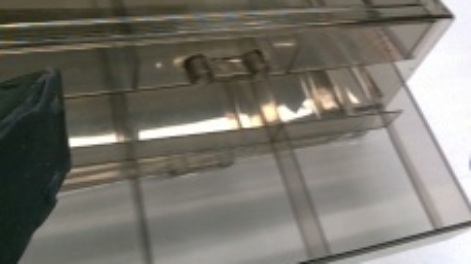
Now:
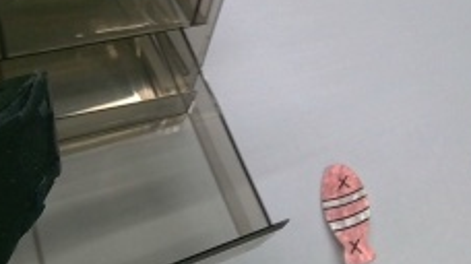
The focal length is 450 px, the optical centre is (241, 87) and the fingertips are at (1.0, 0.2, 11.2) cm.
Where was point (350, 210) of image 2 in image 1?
out of view
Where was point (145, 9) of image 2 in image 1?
[376, 45]
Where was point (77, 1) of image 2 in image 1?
[325, 37]
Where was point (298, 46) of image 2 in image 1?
[449, 81]
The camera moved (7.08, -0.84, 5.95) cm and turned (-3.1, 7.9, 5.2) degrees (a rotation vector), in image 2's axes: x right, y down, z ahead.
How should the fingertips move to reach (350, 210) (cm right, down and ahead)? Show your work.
In image 1: out of view, so can't triangulate
Estimated depth ≈ 22.9 cm
Right of the camera = (x - centre x) × depth / focal length = (350 - 241) × 22.9 / 450 = 5.5 cm
Down from the camera = (y - centre y) × depth / focal length = (210 - 87) × 22.9 / 450 = 6.3 cm
From the fingertips = (right, down, depth) - fingertips = (5.5, 6.3, 22.9) - (1.0, 0.2, 11.2) = (4.5, 6.1, 11.7) cm
Between the fingers? no
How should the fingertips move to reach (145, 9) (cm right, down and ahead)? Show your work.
In image 1: (376, 45)
Lens distortion: small
Corrected for the turn = (376, 45) rotated by (3.1, -7.9, -5.2) degrees = (306, 13)
Shift in x = 306 - 145 = 161 px
Pixels from centre = 306 - 241 = 65 px
Depth = (focal length × move right - pixels from centre × move ahead) / shift = (450 × 7.08 - 65 × 5.95) / 161 = (3186 - 386.75) / 161 = 2799.25 / 161 = 17.4 cm
Right of the camera = (x - centre x) × depth / focal length = (145 - 241) × 17.4 / 450 = -3.7 cm
Down from the camera = (y - centre y) × depth / focal length = (9 - 87) × 17.4 / 450 = -3.0 cm
From the fingertips = (right, down, depth) - fingertips = (-3.7, -3.0, 17.4) - (1.0, 0.2, 11.2) = (-4.7, -3.2, 6.2) cm
Between the fingers? no
